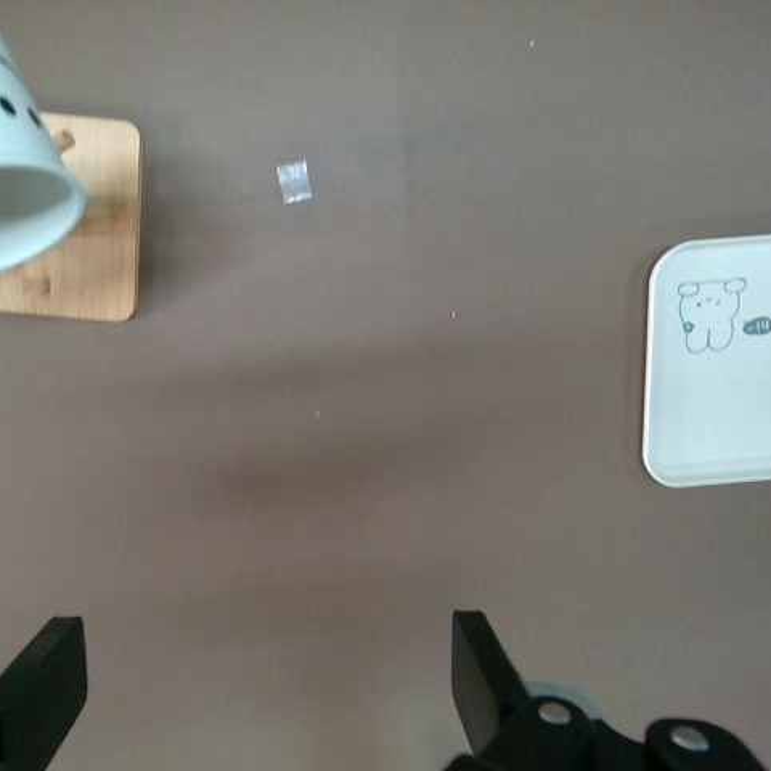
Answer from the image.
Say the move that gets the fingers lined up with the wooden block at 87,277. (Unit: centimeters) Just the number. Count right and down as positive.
[-18.0, -12.8]

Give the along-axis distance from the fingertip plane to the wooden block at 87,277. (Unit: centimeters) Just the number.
37.2

